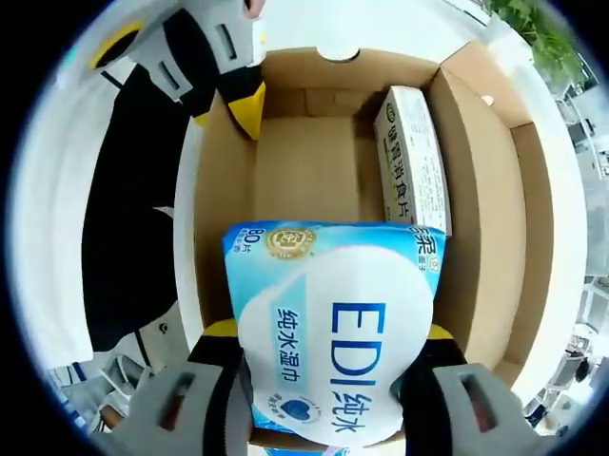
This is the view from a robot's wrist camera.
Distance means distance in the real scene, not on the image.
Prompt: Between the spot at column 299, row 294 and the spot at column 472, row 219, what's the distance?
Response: Roughly 4 inches.

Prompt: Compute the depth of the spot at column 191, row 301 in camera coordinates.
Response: Depth: 7 inches.

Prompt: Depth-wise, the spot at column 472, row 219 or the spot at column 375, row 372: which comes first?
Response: Going with the spot at column 375, row 372.

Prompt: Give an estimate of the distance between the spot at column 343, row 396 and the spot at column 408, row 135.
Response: Straight line: 6 inches.

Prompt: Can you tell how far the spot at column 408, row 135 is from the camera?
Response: About 4 inches.

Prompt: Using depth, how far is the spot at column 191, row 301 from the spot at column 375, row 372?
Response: I'd say 8 inches.

